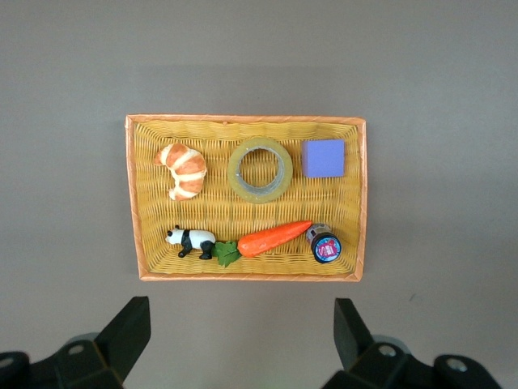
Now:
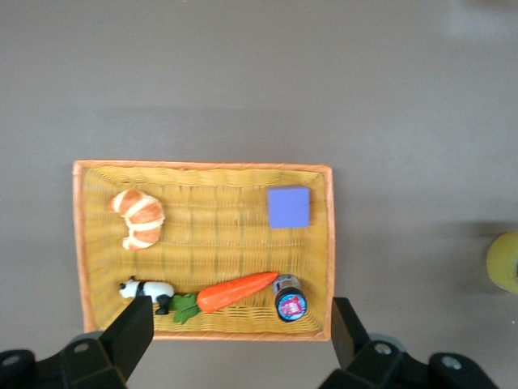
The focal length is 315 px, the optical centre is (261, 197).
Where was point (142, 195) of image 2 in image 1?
[187, 148]
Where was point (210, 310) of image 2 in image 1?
[249, 256]
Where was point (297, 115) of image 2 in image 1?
[330, 71]
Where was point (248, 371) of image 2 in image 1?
[283, 312]
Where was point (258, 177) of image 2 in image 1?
[295, 131]
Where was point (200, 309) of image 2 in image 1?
[240, 255]
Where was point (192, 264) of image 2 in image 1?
[231, 214]
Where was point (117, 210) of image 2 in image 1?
[164, 162]
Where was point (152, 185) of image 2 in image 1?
[194, 139]
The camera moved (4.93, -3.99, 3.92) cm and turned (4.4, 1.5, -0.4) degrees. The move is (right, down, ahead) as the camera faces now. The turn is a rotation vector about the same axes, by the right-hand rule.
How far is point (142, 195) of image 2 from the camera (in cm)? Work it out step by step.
Same point in image 1: (187, 148)
Lens distortion: small
Corrected for the turn = (187, 148) rotated by (-4.4, -1.5, 0.4) degrees = (179, 172)
Shift in x = 179 − 142 = 37 px
Pixels from centre = 179 − 261 = -82 px
Depth = (focal length × move right − pixels from centre × move ahead) / shift = (315 × 4.93 − (-82) × 3.92) / 37 = (1552.95 − (-321.44)) / 37 = 1874.39 / 37 = 50.7 cm
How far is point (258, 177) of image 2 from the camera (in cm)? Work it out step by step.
Same point in image 1: (295, 131)
Lens distortion: small
Corrected for the turn = (295, 131) rotated by (-4.4, -1.5, 0.4) degrees = (287, 156)
Shift in x = 287 − 258 = 29 px
Pixels from centre = 287 − 261 = 26 px
Depth = (focal length × move right − pixels from centre × move ahead) / shift = (315 × 4.93 − 26 × 3.92) / 29 = (1552.95 − 101.92) / 29 = 1451.03 / 29 = 50.0 cm
